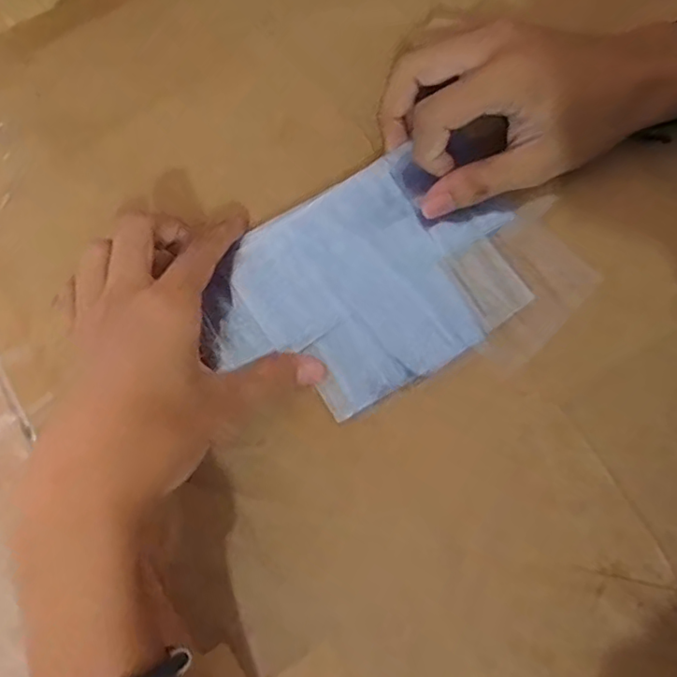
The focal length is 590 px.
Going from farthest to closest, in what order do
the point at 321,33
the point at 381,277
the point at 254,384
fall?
the point at 321,33 → the point at 381,277 → the point at 254,384

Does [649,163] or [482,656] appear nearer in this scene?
[482,656]

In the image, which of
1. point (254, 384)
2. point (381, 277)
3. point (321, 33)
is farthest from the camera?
point (321, 33)

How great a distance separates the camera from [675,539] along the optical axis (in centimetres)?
29.1

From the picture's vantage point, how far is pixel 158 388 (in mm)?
231

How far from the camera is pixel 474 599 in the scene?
284 mm

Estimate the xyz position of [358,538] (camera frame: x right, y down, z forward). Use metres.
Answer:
(0.010, 0.095, 0.284)

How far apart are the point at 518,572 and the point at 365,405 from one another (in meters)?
0.109

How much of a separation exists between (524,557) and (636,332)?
12.6cm

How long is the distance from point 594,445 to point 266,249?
192mm

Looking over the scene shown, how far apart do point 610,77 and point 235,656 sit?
0.327 m

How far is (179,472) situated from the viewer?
22.7cm

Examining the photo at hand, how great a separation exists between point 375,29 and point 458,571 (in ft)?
0.981

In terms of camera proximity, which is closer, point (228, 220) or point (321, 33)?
point (228, 220)

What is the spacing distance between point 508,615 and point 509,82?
9.81 inches

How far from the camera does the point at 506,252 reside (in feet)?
1.009

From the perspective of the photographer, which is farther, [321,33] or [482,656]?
[321,33]

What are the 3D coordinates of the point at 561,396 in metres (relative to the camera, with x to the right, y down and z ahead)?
(0.111, 0.029, 0.297)

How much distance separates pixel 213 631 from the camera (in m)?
0.274

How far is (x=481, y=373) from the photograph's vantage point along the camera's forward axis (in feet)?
0.976

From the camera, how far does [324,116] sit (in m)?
0.330

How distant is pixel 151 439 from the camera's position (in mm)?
223

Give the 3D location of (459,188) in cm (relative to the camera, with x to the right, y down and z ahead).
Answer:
(6.0, -7.4, 29.3)
